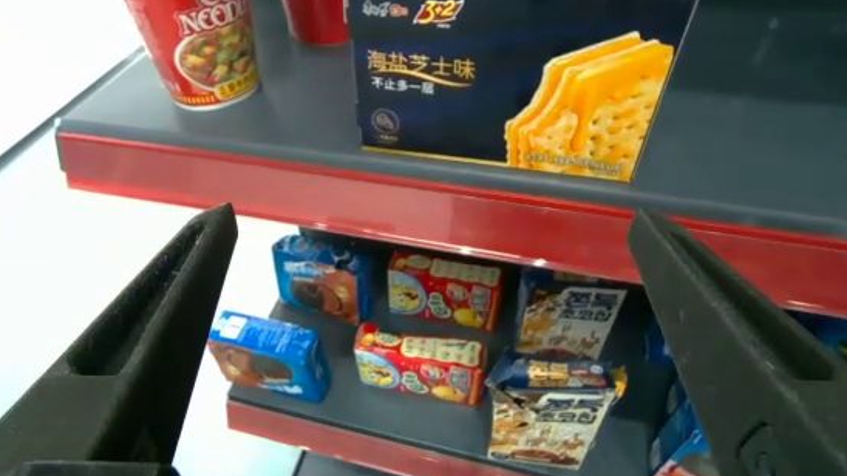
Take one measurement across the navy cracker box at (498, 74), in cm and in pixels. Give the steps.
True span ~ 15.4 cm
Edge pixels: (356, 74), (668, 74)
Apparent span = 668 - 356 = 312 px
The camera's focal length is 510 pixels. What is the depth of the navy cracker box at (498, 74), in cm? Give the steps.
Distance from the camera = focal length * true span / apparent span = 510 * 15.4 / 312 = 25.2 cm
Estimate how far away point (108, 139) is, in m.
0.330
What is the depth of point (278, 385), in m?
0.604
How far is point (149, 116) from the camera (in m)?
0.338
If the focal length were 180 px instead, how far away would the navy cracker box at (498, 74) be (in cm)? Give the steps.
Distance from the camera = focal length * true span / apparent span = 180 * 15.4 / 312 = 8.9 cm
